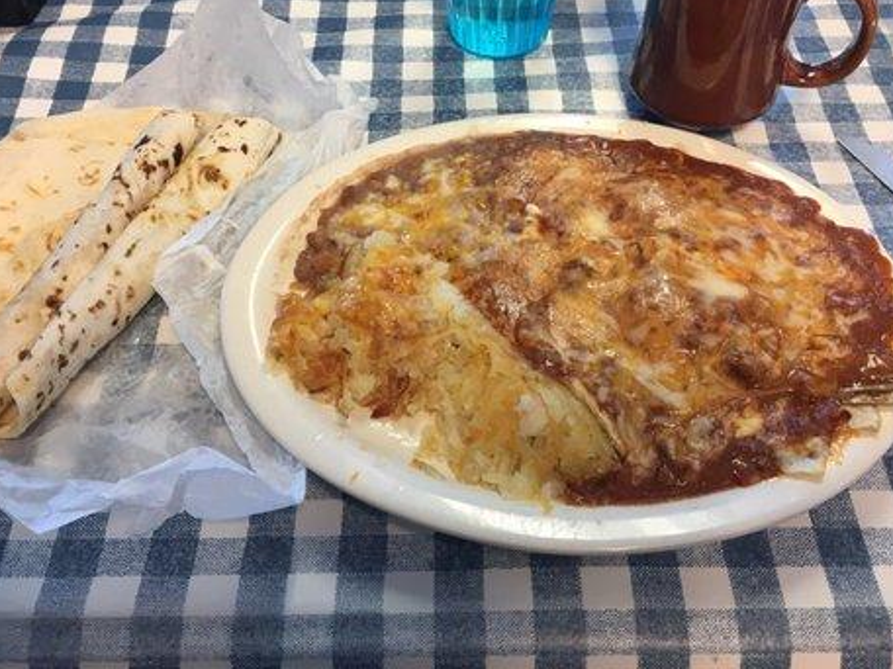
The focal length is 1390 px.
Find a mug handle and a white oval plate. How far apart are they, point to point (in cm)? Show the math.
Mug handle: pixel (854, 49), depth ≈ 69.8 cm
White oval plate: pixel (480, 503), depth ≈ 54.8 cm
Difference across the image ≈ 28.0 cm
Depth difference = 69.8 - 54.8 = 15.0 cm
Straight-line distance = √(difference across the image² + depth difference²) = √(28.0² + 15.0²) = 31.8 cm
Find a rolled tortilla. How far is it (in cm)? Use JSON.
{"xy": [132, 270], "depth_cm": 65.5}
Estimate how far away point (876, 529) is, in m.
0.580
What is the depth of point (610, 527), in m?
0.541
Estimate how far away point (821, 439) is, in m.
0.557
